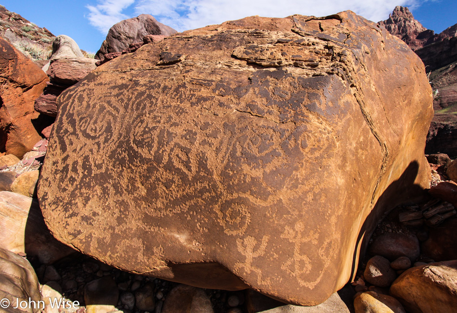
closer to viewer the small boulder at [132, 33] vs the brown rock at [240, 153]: The brown rock
